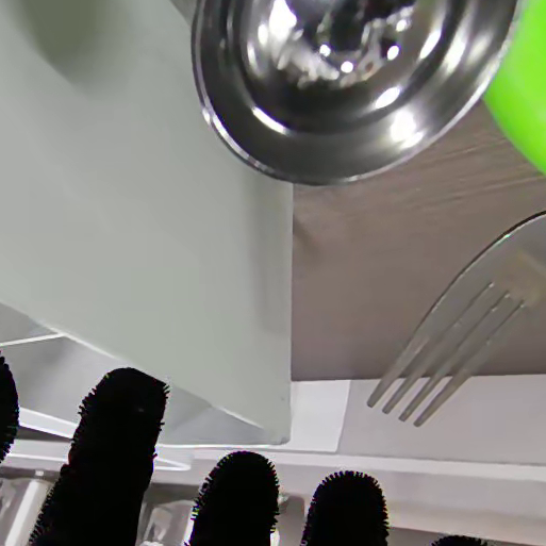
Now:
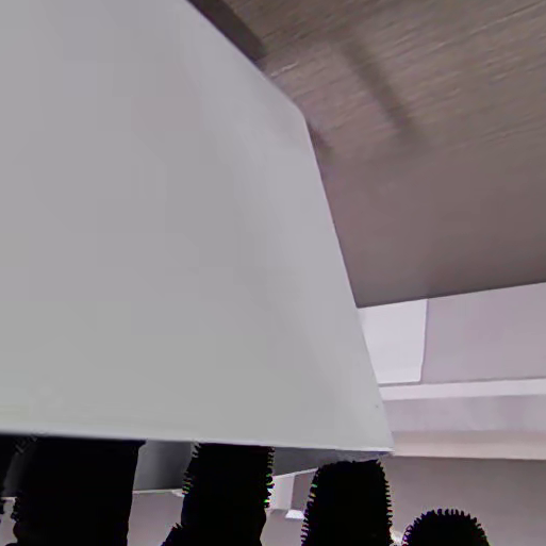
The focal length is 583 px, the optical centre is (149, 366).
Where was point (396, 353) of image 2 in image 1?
[321, 424]
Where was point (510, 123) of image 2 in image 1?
[371, 251]
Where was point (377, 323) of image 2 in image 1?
[307, 395]
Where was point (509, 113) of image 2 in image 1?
[368, 243]
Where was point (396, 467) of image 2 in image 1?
hidden
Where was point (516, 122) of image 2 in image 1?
[375, 251]
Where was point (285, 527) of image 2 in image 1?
out of view
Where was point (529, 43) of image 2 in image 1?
[366, 199]
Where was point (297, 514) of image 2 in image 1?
out of view
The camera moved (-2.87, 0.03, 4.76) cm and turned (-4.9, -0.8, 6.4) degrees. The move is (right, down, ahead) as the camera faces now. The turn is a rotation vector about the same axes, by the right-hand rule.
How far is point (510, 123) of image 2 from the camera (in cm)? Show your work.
Match in image 1: (371, 251)
Lens distortion: small
Without the rotation = (371, 251) rotated by (4.9, 0.8, -6.4) degrees = (368, 172)
Parallax in x = 368 - 510 = -142 px
Pixels from centre = 368 - 149 = 219 px
Depth = (focal length · move right - pixels from centre · move ahead) / parallax = (583 · (-2.87) - 219 · 4.76) / (-142) = (-1673.21 - 1042.44) / (-142) = -2715.65 / (-142) = 19.1 cm
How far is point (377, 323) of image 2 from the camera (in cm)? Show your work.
Match in image 1: (307, 395)
Lens distortion: small
Without the rotation = (307, 395) rotated by (4.9, 0.8, -6.4) degrees = (315, 327)
Parallax in x = 315 - 377 = -62 px
Pixels from centre = 315 - 149 = 166 px
Depth = (focal length · move right - pixels from centre · move ahead) / parallax = (583 · (-2.87) - 166 · 4.76) / (-62) = (-1673.21 - 790.16) / (-62) = -2463.37 / (-62) = 39.7 cm
